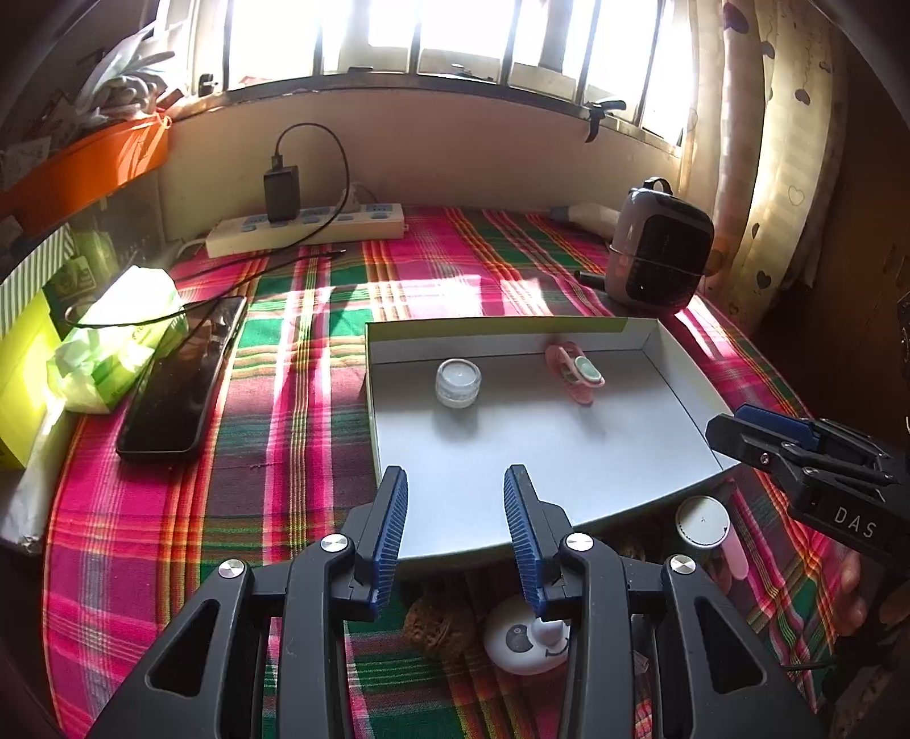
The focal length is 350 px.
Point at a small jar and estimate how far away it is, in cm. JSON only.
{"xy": [458, 381], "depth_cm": 20.7}
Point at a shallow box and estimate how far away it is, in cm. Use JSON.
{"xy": [670, 363], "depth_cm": 25.3}
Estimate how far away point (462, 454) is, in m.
0.192
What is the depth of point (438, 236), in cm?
41.5
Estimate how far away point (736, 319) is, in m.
0.732
